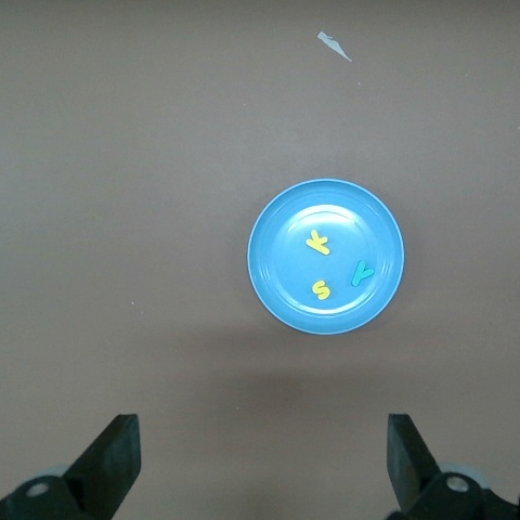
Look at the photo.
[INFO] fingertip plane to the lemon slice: not in this picture
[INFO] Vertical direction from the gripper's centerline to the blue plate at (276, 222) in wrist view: up
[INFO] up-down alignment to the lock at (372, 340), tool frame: no lock in view
